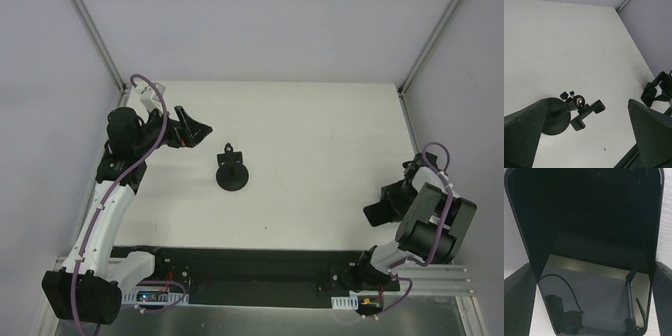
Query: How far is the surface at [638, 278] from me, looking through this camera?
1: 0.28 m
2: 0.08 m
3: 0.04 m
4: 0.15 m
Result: 4: 0.15 m
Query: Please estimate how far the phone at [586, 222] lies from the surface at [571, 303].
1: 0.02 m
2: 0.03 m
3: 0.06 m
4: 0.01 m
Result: 3: 0.06 m
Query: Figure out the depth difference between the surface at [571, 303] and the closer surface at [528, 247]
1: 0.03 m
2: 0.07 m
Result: 1: 0.03 m
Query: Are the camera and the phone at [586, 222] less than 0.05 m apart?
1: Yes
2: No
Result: 2: No
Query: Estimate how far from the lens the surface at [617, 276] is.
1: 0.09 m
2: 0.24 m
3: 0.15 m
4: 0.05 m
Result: 3: 0.15 m
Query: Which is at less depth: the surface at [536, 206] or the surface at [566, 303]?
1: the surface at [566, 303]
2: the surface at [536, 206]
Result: 2: the surface at [536, 206]
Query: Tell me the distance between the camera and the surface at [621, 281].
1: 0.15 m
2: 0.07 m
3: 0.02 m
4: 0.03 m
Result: 1: 0.15 m
